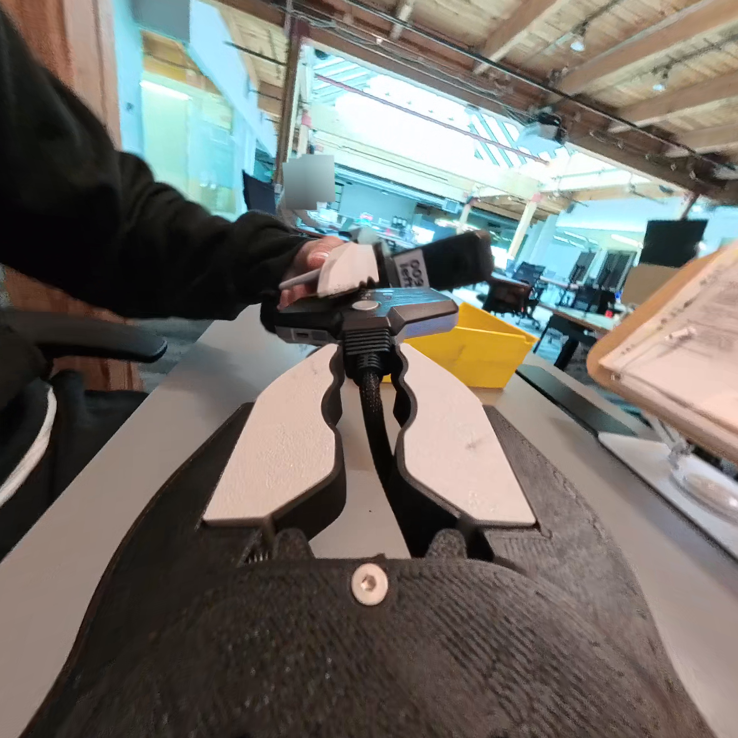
> Based on this photo, what's the distance between the switch at (400, 303) and the grey table at (159, 419)? (in cm)
24.8 centimetres.
> Based on this photo, what's the distance between the yellow bin at (471, 351) and the surface at (559, 519)? (in cm)
42.5 centimetres.
> Based on this photo, what's the distance between the surface at (20, 696) and the surface at (137, 129)? (in cm)
579.9 centimetres.
> Based on this photo, what's the distance between the surface at (476, 100) and the surface at (82, 168)? (in cm)
597.5 centimetres.
> Based on this photo, what's the distance between the surface at (434, 368) and the surface at (415, 485)? (in cm)
5.1 centimetres.
> Find the distance between the surface at (559, 519) and the camera. (in cm)
6.3 centimetres.
> please estimate depth for the switch at (400, 303)
(in cm)
16.2 centimetres.
> Which lies at a shorter distance from the camera: the yellow bin at (471, 351) or the grey table at (159, 419)?
The grey table.
